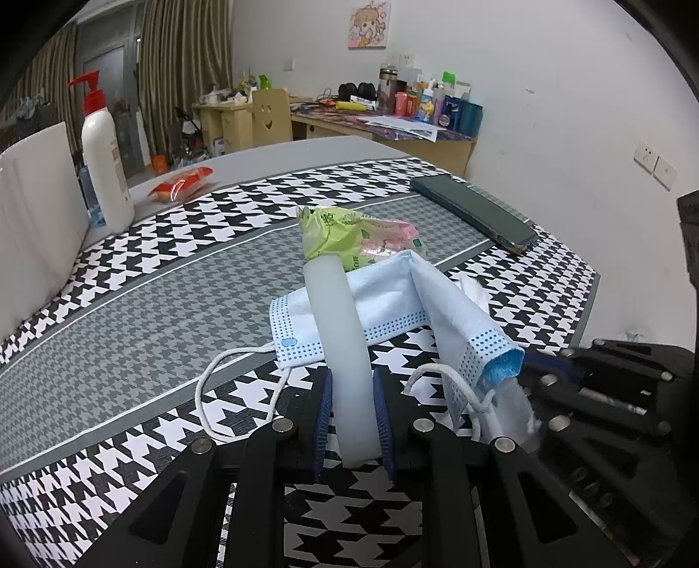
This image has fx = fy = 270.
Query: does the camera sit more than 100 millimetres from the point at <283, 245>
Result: Yep.
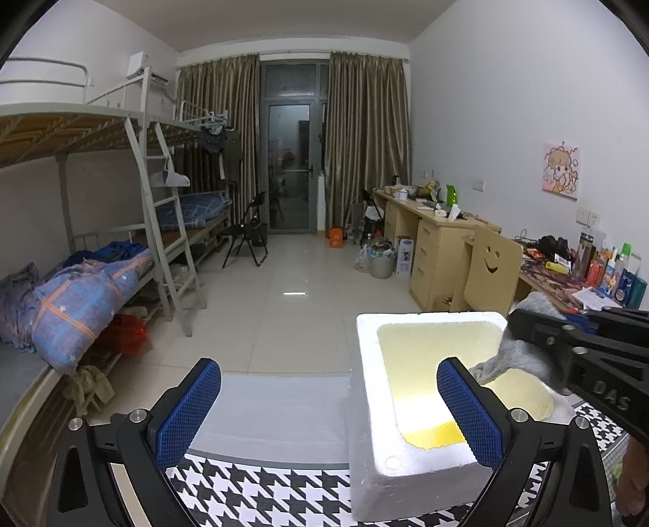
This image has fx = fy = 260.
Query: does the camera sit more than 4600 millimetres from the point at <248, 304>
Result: Nope.
